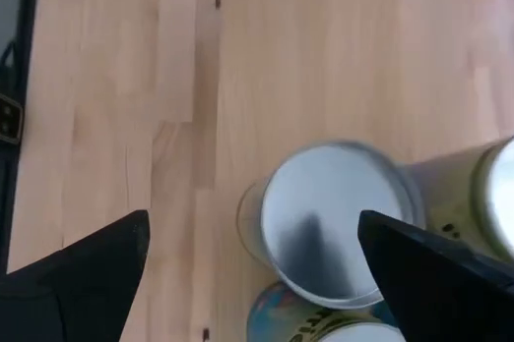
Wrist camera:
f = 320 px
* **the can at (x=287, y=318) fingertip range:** 0.07 m
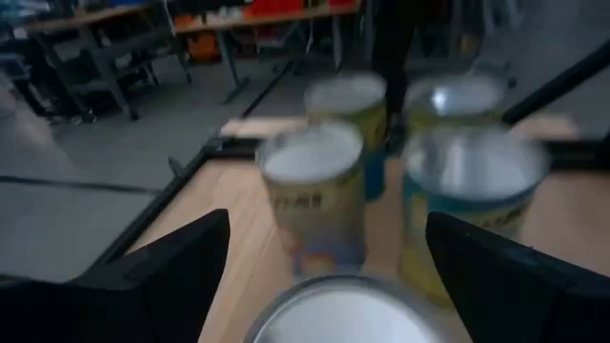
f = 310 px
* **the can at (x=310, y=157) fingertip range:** 0.08 m
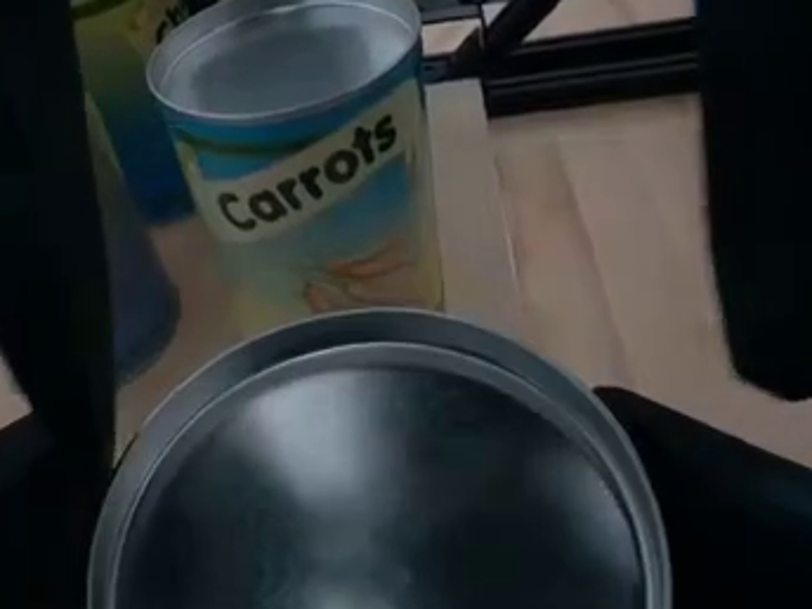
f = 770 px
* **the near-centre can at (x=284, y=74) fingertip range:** 0.10 m
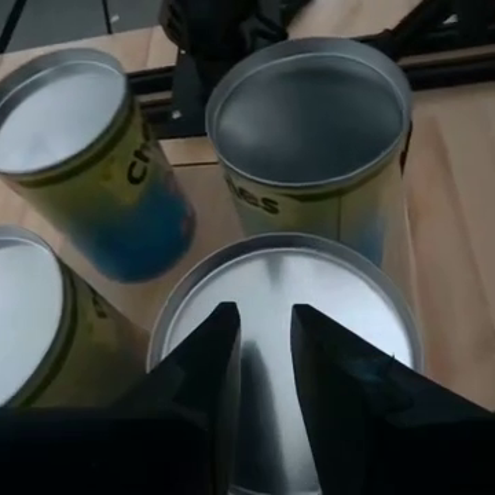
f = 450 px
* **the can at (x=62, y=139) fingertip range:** 0.11 m
